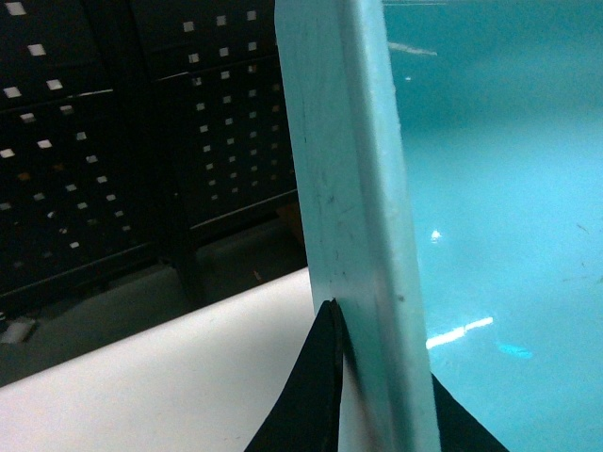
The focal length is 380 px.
camera distance the surface at (161,46) minus the surface at (95,406) - 13.5 cm.
the surface at (56,239) depth - 55.6 cm.
larger camera distance the surface at (579,217) or the surface at (353,202) - The surface at (579,217).
closer: the surface at (443,425) or the surface at (423,240) - The surface at (443,425).
dist the surface at (443,425) to the surface at (56,239) - 63.2 cm.
estimated 3D distance, the surface at (353,202) to the surface at (95,406) - 34.2 cm.
distance between the surface at (161,46) and the surface at (579,217) - 46.2 cm.
